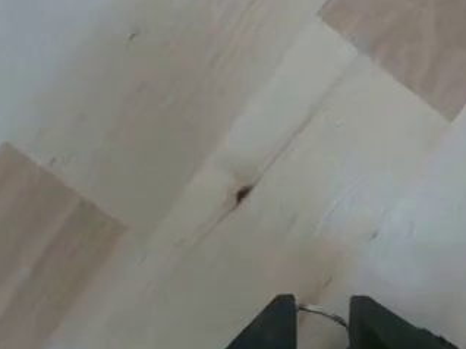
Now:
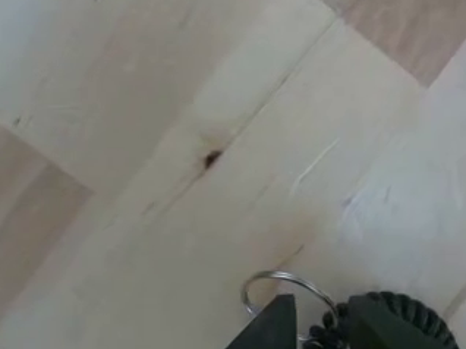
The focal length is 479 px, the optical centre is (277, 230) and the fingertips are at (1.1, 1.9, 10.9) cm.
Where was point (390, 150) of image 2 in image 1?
[415, 183]
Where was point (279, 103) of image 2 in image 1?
[306, 139]
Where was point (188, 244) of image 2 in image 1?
[219, 278]
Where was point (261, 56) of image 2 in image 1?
[289, 94]
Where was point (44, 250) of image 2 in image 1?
[80, 284]
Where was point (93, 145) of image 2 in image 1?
[126, 183]
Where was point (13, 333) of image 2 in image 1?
out of view
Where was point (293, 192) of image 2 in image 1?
[321, 226]
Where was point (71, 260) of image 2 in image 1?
[105, 294]
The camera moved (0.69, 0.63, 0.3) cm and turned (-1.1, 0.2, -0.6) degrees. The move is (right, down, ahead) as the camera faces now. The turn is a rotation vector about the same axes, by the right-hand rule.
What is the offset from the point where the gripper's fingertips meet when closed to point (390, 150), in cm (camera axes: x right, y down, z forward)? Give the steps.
Same point in image 1: (415, 183)
Lens distortion: small
With the camera's turn undone = (415, 183) rotated by (1.1, -0.2, 0.6) degrees = (414, 175)
Disparity in y = 175 - 150 = 25 px
Pixels from centre = 175 - 230 = -55 px
Depth = (focal length * move down - pixels from centre * move ahead) / disparity = (479 * 0.63 - (-55) * 0.3) / 25 = (301.77 - (-16.5)) / 25 = 318.27 / 25 = 12.7 cm
Right of the camera = (x - centre x) * depth / focal length = (390 - 277) * 12.7 / 479 = 3.0 cm
Down from the camera = (y - centre y) * depth / focal length = (150 - 230) * 12.7 / 479 = -2.1 cm
From the fingertips = (right, down, depth) - fingertips = (3.0, -2.1, 12.7) - (1.1, 1.9, 10.9) = (1.9, -4.0, 1.8) cm
Is that point where the fingertips would close? no
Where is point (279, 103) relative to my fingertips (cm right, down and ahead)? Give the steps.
Same point in image 1: (306, 139)
Lens distortion: small
With the camera's turn undone = (306, 139) rotated by (1.1, -0.2, 0.6) degrees = (305, 130)
Disparity in y = 130 - 103 = 27 px
Pixels from centre = 130 - 230 = -100 px
Depth = (focal length * move down - pixels from centre * move ahead) / disparity = (479 * 0.63 - (-100) * 0.3) / 27 = (301.77 - (-30)) / 27 = 331.77 / 27 = 12.3 cm
Right of the camera = (x - centre x) * depth / focal length = (279 - 277) * 12.3 / 479 = 0.1 cm
Down from the camera = (y - centre y) * depth / focal length = (103 - 230) * 12.3 / 479 = -3.3 cm
From the fingertips = (right, down, depth) - fingertips = (0.1, -3.3, 12.3) - (1.1, 1.9, 10.9) = (-1.0, -5.2, 1.4) cm
Is that point where the fingertips would close? no
